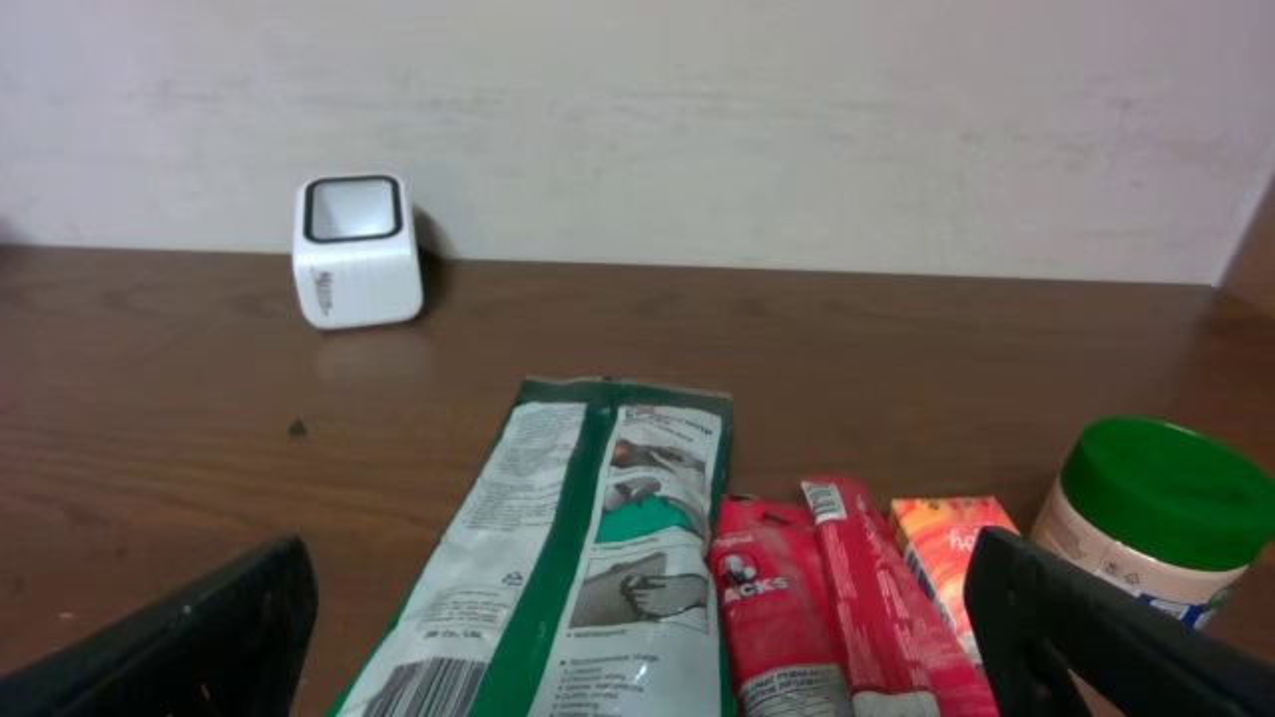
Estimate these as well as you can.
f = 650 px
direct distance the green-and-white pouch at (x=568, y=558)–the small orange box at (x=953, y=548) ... 0.17 meters
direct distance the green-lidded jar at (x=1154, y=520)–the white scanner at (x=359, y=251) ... 0.48 meters
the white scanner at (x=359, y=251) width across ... 0.09 meters
